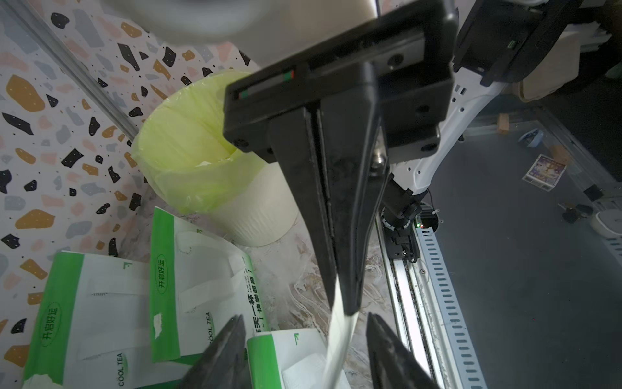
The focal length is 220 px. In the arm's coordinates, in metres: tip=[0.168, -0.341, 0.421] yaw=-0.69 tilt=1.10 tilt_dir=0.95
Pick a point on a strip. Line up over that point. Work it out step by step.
Strip: pixel (338, 340)
Where the gripper would land: (337, 362)
Offset right in the image ≈ 0.014 m
Offset up in the image ≈ -0.006 m, ignoring height (the point only appears above the landing spot because of the viewpoint)
Image right, in the arm's axes = (cos(yaw), sin(yaw)) = (cos(-0.69), sin(-0.69)) = (0.771, -0.637)
Image up, in the arm's axes = (-sin(yaw), cos(yaw)) = (0.637, 0.771)
Move = offset right × image right + offset up × image up = 0.014 × (0.771, -0.637) + (-0.006) × (0.637, 0.771) = (0.007, -0.014) m
Target = tip + move = (0.168, -0.341) + (0.007, -0.014) = (0.175, -0.355) m
Distance to move = √(0.007² + (-0.014)²) = 0.016 m
Lined up already (within 0.02 m)? 0.016 < 0.02, so yes
